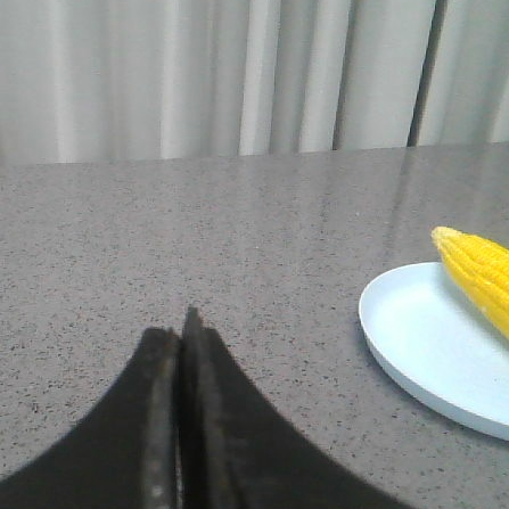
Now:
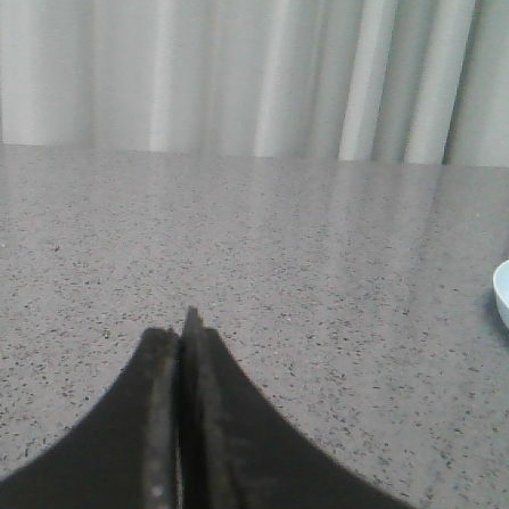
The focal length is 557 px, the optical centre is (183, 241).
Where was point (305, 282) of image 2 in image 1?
[208, 317]
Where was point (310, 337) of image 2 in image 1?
hidden
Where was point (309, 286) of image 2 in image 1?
[211, 321]
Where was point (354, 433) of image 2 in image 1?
hidden
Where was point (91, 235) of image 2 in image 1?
[10, 284]
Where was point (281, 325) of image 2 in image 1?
hidden
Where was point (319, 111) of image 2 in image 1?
[218, 109]
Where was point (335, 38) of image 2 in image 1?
[226, 40]
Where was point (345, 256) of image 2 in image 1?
[243, 280]
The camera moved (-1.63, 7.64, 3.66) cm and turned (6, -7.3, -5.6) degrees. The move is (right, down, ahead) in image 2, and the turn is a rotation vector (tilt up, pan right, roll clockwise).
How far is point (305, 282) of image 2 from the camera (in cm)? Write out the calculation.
Same point in image 1: (208, 317)
Lens distortion: small
With the camera's turn undone = (208, 317) rotated by (-6, 7.3, 5.6) degrees = (270, 385)
Parallax in y = 385 − 282 = 103 px
Pixels from centre = 385 − 241 = 144 px
Depth = (focal length × move down − pixels from centre × move ahead) / parallax = (557 × 7.64 − 144 × 3.66) / 103 = (4255.48 − 527.04) / 103 = 3728.44 / 103 = 36.2 cm
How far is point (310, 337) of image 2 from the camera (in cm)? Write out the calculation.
Same point in image 1: hidden, so can't triangulate
Depth by eye ≈ 30.1 cm
